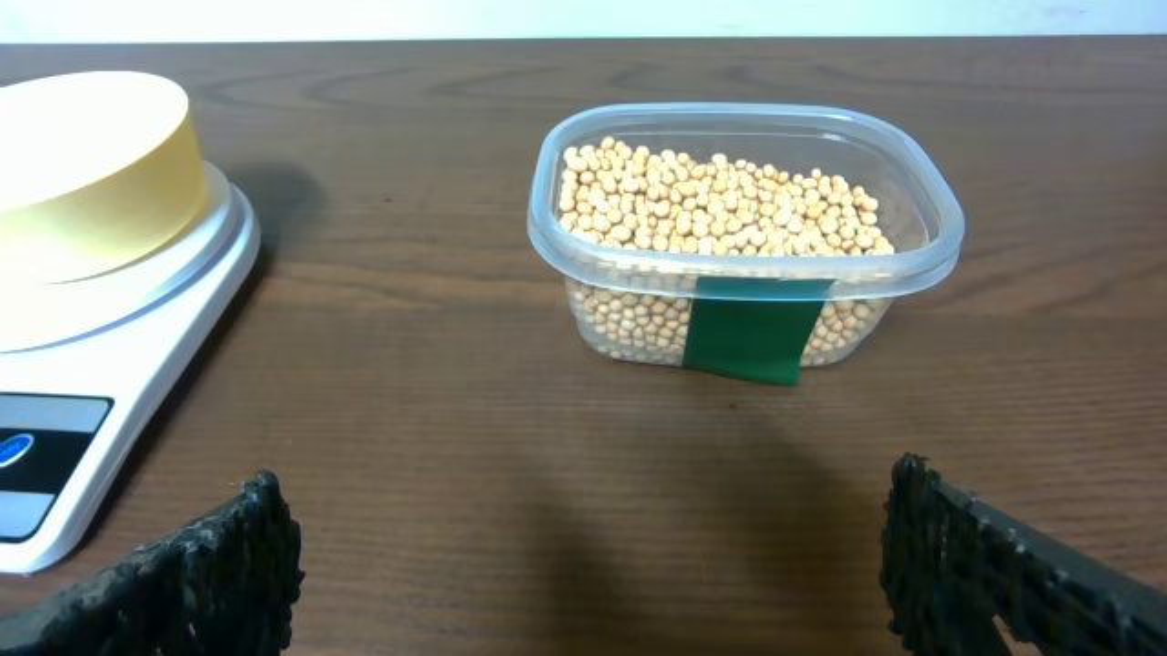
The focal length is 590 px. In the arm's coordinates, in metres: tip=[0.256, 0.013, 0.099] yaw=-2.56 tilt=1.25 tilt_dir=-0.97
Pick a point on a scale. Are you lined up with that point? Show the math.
Scale: pixel (106, 336)
Spot straight below the gripper: below the image
Gap right in the image: about -0.203 m
Gap up in the image: about 0.129 m
Image right, in the arm's axes = (cos(yaw), sin(yaw)) = (cos(-2.56), sin(-2.56)) = (-0.836, -0.549)
Image up, in the arm's axes = (-sin(yaw), cos(yaw)) = (0.549, -0.836)
Move = gap right * image right + gap up * image up = -0.203 * (-0.836, -0.549) + 0.129 * (0.549, -0.836) = (0.241, 0.004) m
New position = tip + move = (0.256, 0.013) + (0.241, 0.004) = (0.497, 0.017) m
Distance to move = sqrt(0.241^2 + 0.004^2) = 0.241 m
Lined up (within 0.02 m)? 0.241 >= 0.02, so no
